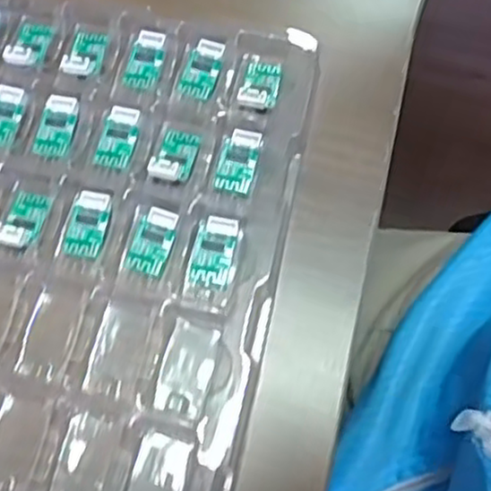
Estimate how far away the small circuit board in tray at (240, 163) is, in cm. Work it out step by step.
Endpoints: (244, 129), (229, 196)
Actual span ~ 3.1 cm
Apparent span = sqrt((244 - 229)**2 + (196 - 129)**2) = 69 px
Focal length ~ 710 px
Distance from the camera = focal length * actual span / apparent span = 710 * 3.1 / 69 = 31.9 cm
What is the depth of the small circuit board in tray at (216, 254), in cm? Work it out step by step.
Endpoints: (223, 217), (205, 292)
Actual span ~ 3.3 cm
Apparent span = sqrt((223 - 205)**2 + (292 - 217)**2) = 77 px
Distance from the camera = focal length * actual span / apparent span = 710 * 3.3 / 77 = 30.4 cm
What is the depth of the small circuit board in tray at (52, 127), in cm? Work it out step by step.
Endpoints: (66, 96), (47, 159)
Actual span ~ 3.1 cm
Apparent span = sqrt((66 - 47)**2 + (159 - 96)**2) = 66 px
Distance from the camera = focal length * actual span / apparent span = 710 * 3.1 / 66 = 33.3 cm
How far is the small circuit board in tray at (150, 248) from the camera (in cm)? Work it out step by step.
Endpoints: (160, 207), (140, 277)
Actual span ~ 3.1 cm
Apparent span = sqrt((160 - 140)**2 + (277 - 207)**2) = 73 px
Distance from the camera = focal length * actual span / apparent span = 710 * 3.1 / 73 = 30.2 cm
